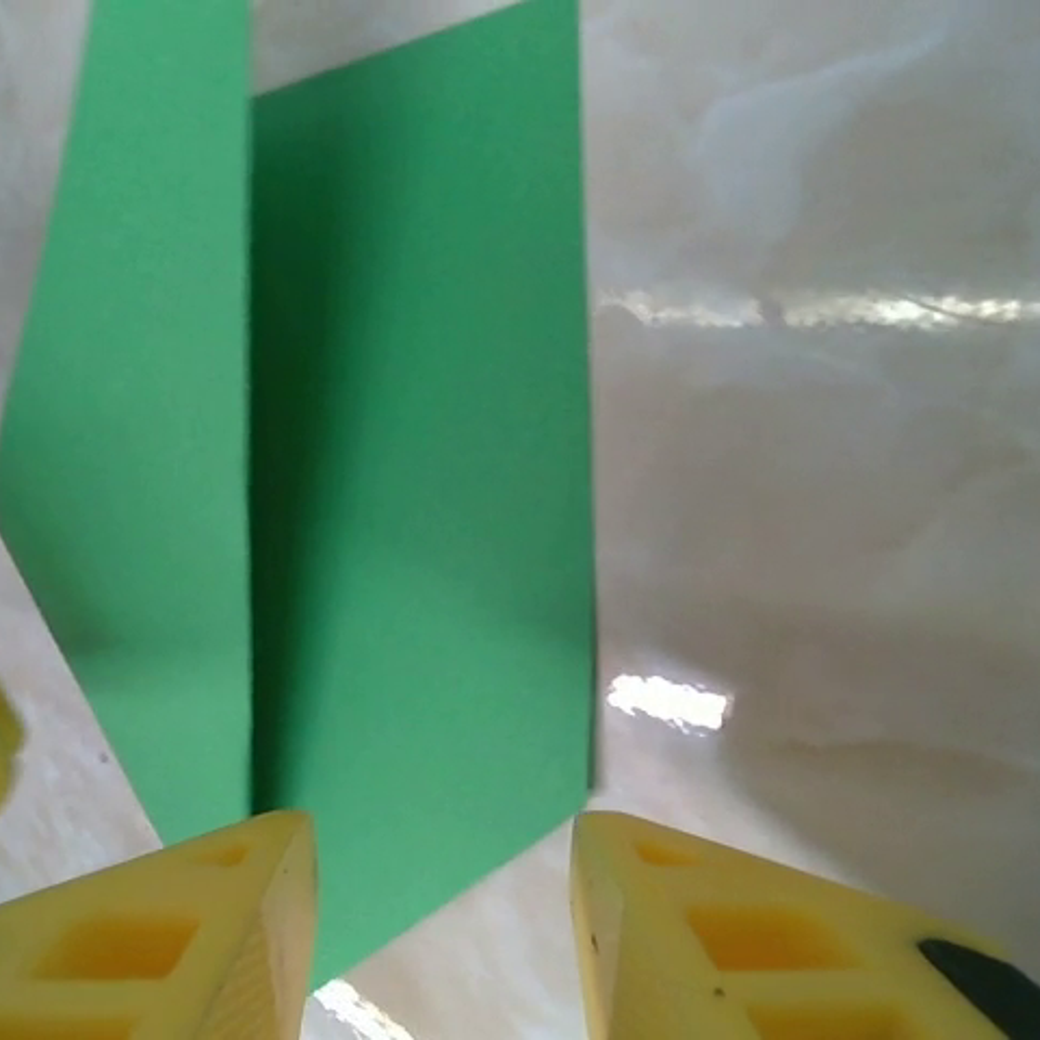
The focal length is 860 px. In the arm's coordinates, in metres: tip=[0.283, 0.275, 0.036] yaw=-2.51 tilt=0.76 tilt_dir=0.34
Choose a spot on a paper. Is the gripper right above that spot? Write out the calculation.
Paper: at (397, 434)
Going straight down, the gripper lands at: (584, 756)
Offset right in the picture ~ -0.031 m
Offset up in the picture ~ 0.040 m
Picture right, in the arm's axes = (cos(yaw), sin(yaw)) = (cos(-2.51), sin(-2.51)) = (-0.807, -0.590)
Picture up, in the arm's axes = (-sin(yaw), cos(yaw)) = (0.590, -0.807)
Move = offset right * picture right + offset up * picture up = -0.031 * (-0.807, -0.590) + 0.040 * (0.590, -0.807) = (0.049, -0.014) m
Target = tip + move = (0.283, 0.275) + (0.049, -0.014) = (0.332, 0.261) m
Distance to move = sqrt(0.049**2 + (-0.014)**2) = 0.051 m
Lined up (within 0.02 m)? 0.051 >= 0.02, so no
